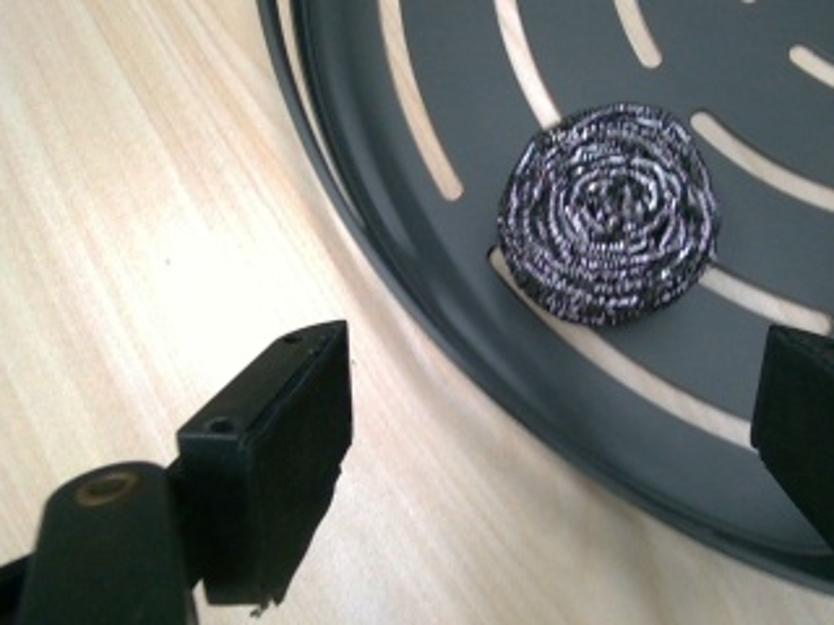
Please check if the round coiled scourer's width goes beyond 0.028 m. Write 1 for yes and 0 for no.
1
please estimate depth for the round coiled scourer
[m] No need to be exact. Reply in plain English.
0.14 m, roughly.
